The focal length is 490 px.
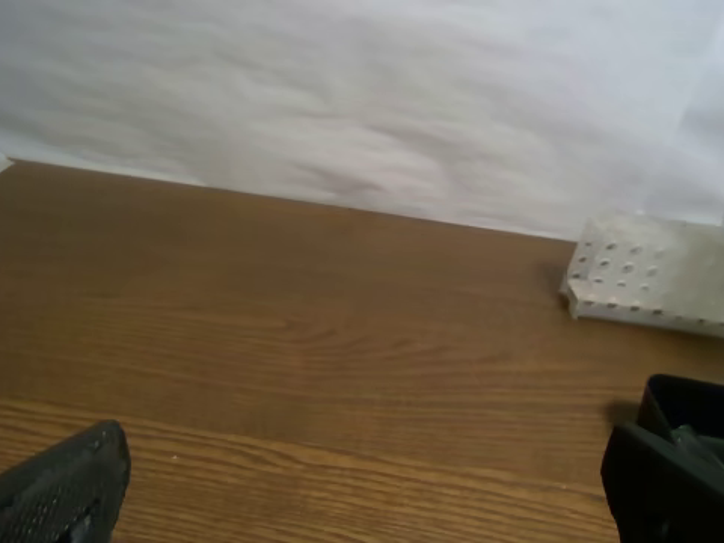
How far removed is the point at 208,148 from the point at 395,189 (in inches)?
9.61

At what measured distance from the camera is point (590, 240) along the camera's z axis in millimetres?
456

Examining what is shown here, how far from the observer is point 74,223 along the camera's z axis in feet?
1.701

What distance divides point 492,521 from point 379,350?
0.156 m

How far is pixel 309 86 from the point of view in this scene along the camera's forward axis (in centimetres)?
57.3

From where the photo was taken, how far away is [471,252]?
57.2 centimetres

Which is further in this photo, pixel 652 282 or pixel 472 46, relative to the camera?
pixel 472 46

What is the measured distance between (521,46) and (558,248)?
0.799ft

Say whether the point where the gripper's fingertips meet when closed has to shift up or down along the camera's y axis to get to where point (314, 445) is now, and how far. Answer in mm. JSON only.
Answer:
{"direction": "down", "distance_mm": 74}

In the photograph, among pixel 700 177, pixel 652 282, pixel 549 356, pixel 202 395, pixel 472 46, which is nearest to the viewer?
pixel 202 395

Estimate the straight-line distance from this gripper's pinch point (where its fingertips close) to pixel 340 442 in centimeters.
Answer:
22.9

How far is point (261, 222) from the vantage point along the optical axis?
22.68 inches

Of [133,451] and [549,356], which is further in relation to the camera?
[549,356]

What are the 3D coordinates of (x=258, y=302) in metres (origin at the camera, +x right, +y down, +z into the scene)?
(-0.092, 0.028, 0.436)

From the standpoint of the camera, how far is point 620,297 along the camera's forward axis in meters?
0.466

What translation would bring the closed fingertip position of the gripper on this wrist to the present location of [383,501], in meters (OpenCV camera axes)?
(0.012, 0.096, 0.183)

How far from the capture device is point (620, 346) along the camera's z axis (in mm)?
443

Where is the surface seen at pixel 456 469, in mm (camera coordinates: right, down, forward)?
(59, 124, 305)

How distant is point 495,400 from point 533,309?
14.8 cm

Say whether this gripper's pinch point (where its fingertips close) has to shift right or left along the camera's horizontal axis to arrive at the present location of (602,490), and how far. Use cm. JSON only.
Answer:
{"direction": "right", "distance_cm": 15.0}

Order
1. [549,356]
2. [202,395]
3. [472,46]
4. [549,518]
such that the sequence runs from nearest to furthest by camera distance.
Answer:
[549,518]
[202,395]
[549,356]
[472,46]

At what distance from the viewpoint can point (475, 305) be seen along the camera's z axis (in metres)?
0.473

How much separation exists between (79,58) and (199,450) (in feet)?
1.720

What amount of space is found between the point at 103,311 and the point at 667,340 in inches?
19.91

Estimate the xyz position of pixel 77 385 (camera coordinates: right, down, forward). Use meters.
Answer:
(-0.192, 0.077, 0.328)

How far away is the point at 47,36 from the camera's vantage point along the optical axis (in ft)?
1.888

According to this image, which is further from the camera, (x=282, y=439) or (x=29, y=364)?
(x=29, y=364)
